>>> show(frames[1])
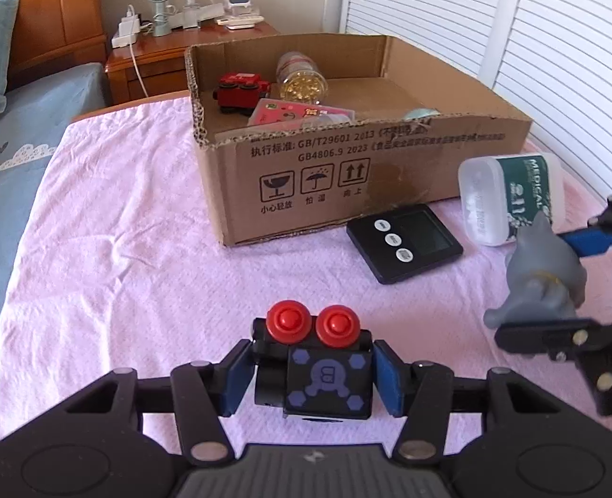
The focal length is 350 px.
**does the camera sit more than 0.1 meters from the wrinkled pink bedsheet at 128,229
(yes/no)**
yes

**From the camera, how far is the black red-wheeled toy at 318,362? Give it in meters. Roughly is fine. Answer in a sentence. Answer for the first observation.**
The depth of the black red-wheeled toy at 318,362 is 0.13 meters.

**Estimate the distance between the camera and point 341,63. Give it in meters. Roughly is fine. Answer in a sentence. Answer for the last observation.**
The distance between the lens and point 341,63 is 0.40 meters.

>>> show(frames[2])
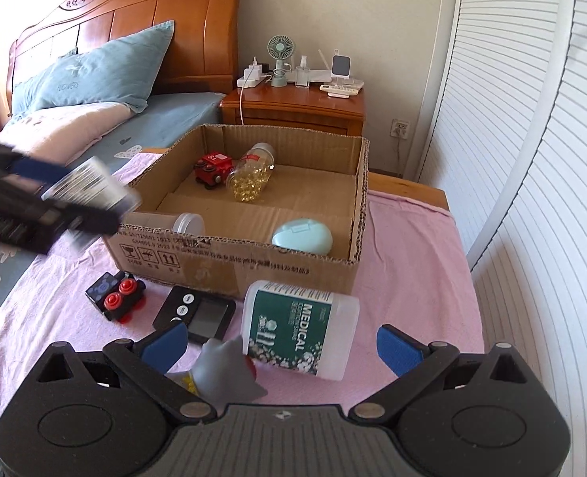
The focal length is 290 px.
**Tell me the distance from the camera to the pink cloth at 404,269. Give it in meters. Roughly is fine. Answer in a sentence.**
The pink cloth at 404,269 lies at roughly 0.32 meters from the camera.

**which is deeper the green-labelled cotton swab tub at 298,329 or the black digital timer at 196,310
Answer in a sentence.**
From the camera's viewpoint, the farther of the green-labelled cotton swab tub at 298,329 and the black digital timer at 196,310 is the black digital timer.

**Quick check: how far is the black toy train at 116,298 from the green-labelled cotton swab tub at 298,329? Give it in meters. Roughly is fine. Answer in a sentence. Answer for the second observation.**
Measured point to point, the black toy train at 116,298 and the green-labelled cotton swab tub at 298,329 are 0.17 meters apart.

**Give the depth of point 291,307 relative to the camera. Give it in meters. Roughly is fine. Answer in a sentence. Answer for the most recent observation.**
The depth of point 291,307 is 0.21 meters.

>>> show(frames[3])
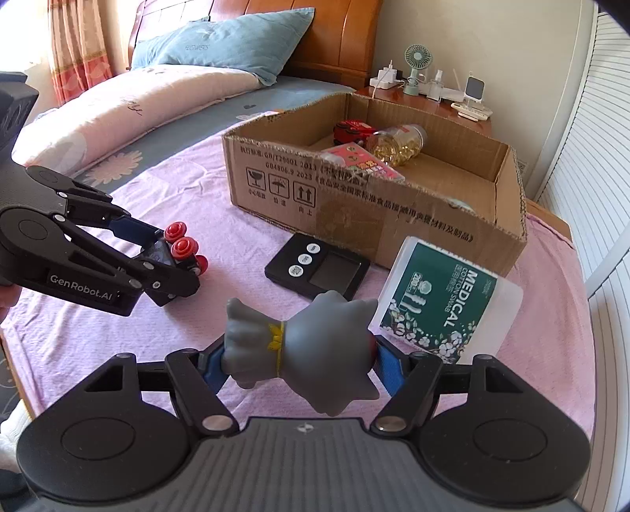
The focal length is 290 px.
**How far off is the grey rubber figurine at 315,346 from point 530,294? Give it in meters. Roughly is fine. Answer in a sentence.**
The vector from point 530,294 to the grey rubber figurine at 315,346 has a length of 0.24 meters.

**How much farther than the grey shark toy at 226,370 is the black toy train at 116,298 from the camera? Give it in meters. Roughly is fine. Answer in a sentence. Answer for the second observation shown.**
With the grey shark toy at 226,370 set to zero depth, the black toy train at 116,298 sits at 0.05 meters.

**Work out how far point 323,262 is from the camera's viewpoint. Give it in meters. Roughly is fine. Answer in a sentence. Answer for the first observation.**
In camera coordinates, point 323,262 has a depth of 0.22 meters.

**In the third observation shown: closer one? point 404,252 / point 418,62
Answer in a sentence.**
Of point 404,252 and point 418,62, the camera is closer to point 404,252.

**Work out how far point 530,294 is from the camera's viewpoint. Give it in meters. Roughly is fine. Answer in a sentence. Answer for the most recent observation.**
Point 530,294 is at a depth of 0.22 meters.

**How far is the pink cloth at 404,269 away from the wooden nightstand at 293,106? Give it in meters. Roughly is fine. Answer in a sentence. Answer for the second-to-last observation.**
The distance separating the pink cloth at 404,269 and the wooden nightstand at 293,106 is roughly 0.73 meters.

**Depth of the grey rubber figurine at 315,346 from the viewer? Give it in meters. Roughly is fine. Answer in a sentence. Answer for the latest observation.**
From where the picture was taken, the grey rubber figurine at 315,346 is about 0.11 meters away.

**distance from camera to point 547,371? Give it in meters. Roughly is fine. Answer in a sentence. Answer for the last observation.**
The camera depth at point 547,371 is 0.17 meters.

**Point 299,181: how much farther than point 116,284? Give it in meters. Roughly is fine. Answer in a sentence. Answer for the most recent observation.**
Compared with point 116,284, point 299,181 is farther from the lens by 0.10 meters.

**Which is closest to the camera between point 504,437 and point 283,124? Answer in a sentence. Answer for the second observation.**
Checking point 504,437 against point 283,124, the one with less depth is point 504,437.

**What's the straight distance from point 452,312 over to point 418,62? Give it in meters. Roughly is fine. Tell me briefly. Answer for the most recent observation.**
Straight-line distance, point 452,312 to point 418,62: 1.07 meters.

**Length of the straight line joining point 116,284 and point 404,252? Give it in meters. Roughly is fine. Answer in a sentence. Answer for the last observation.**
The vector from point 116,284 to point 404,252 has a length of 0.16 meters.

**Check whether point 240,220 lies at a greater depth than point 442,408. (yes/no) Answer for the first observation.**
yes

